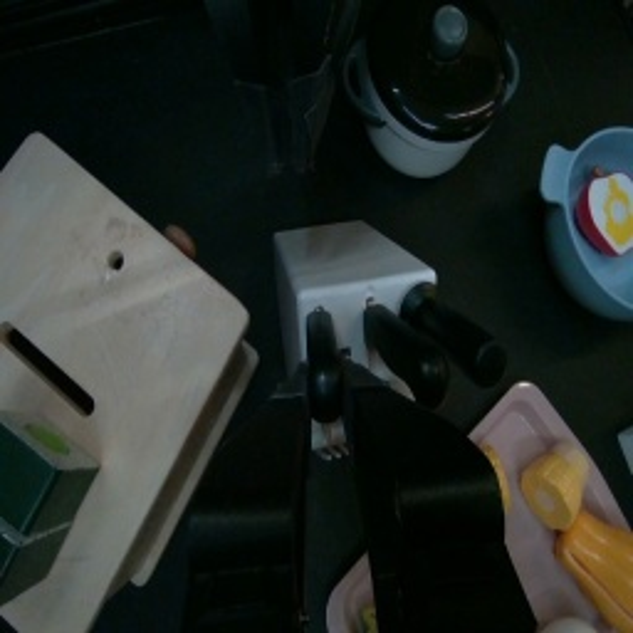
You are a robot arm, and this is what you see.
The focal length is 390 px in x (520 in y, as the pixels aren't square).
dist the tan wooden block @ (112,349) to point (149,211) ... 6.0 inches
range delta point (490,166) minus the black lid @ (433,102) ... 2.7 inches
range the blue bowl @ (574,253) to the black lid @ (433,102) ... 5.4 inches
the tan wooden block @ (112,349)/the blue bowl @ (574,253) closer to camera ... the tan wooden block
